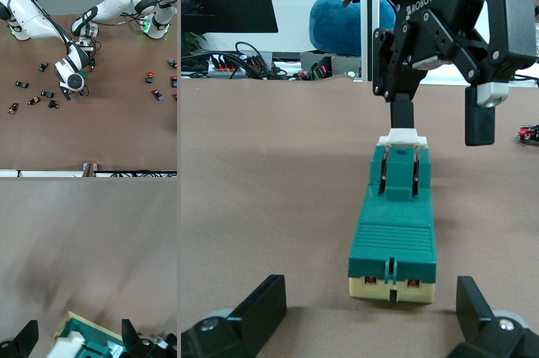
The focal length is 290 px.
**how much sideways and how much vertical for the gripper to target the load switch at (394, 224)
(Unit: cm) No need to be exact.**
1 cm to the right, 4 cm up

